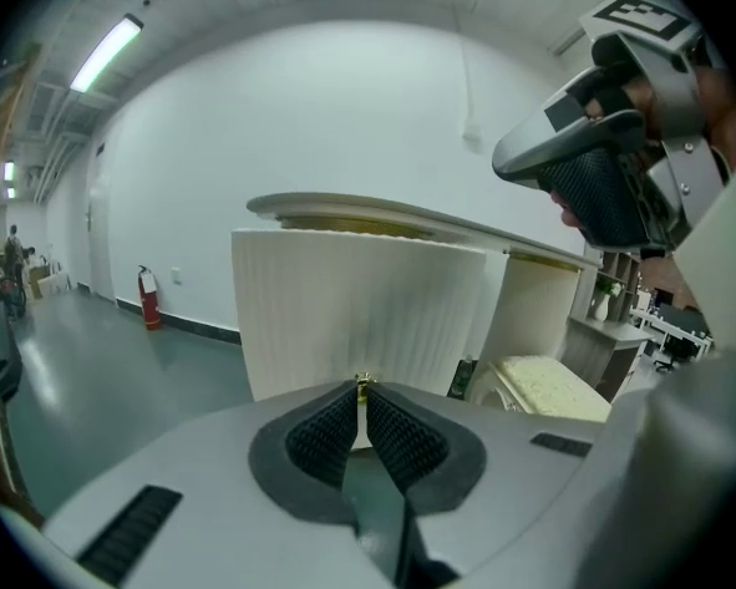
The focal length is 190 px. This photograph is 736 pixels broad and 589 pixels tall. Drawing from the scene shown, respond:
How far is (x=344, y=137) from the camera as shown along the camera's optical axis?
73.5 cm

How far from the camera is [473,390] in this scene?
58.6 centimetres

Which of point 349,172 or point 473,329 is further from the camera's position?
point 473,329

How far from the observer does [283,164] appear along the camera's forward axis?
0.766m

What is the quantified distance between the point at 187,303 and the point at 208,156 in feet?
3.151

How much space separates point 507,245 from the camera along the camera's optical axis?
0.405 meters

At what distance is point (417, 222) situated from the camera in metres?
0.309

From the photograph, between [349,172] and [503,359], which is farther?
[349,172]

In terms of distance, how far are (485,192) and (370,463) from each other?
1277mm

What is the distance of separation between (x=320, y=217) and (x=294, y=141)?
0.816 meters

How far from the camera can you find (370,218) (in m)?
0.291

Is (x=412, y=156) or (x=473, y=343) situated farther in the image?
(x=473, y=343)

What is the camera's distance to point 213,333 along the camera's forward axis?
3.404ft

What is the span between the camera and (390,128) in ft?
2.371

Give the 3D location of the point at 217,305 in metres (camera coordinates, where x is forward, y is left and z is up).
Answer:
(0.978, 0.940, -0.074)

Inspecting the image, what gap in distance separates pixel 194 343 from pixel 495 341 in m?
1.714

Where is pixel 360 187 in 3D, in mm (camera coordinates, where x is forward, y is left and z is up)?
(803, 32, 500)
